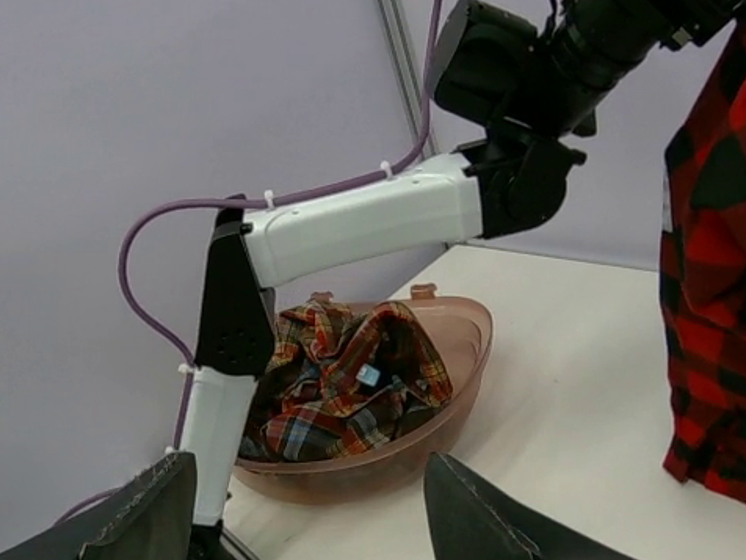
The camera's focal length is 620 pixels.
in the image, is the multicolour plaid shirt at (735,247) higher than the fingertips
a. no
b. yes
b. yes
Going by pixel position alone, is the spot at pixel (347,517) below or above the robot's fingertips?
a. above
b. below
b. below
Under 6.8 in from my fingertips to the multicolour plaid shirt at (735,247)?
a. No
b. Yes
a. No
